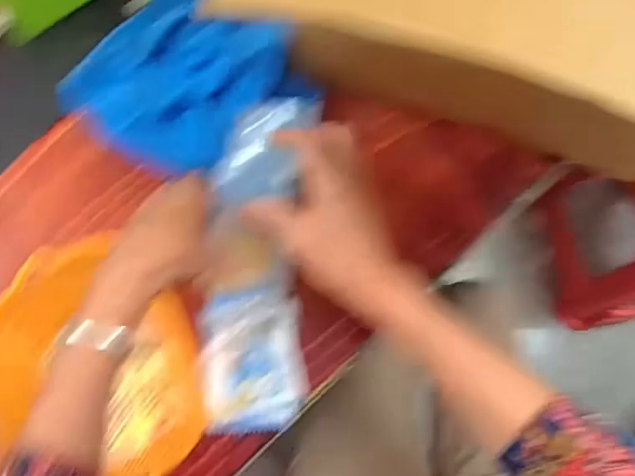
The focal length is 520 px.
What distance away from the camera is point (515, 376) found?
12.99 inches

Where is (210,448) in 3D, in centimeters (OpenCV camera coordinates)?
(-10.1, 18.2, 43.0)

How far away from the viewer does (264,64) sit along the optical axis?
0.473 metres

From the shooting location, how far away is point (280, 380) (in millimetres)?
421

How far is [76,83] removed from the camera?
0.493 m

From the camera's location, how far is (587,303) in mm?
1020

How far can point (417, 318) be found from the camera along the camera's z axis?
13.95 inches

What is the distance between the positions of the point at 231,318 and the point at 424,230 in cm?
18.5

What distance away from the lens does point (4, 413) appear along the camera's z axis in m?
0.343

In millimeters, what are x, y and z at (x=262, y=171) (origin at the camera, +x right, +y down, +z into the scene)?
(-50, -59, 456)

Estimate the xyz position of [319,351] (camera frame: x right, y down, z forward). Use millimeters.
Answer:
(1, 102, 458)

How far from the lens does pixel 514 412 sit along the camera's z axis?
1.051 ft

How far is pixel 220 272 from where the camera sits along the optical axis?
0.451m
